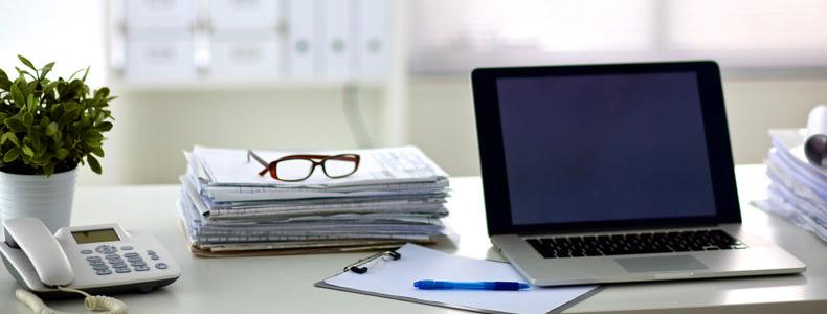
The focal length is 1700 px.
**How far back from the lens is the blue pen at pixel (469, 285)? Roughly is fine.**
202 cm.

**depth of the clipboard clip at pixel (372, 262)
Roughly is fine.**
213 cm.

**How distant is point (392, 178) from the blue pen at pixel (469, 285)? Roughly is fine.**
24 cm.

**How far away from the viewer does the eyeglasses at pixel (308, 165) sit? Roughly is fine.**
228 cm.

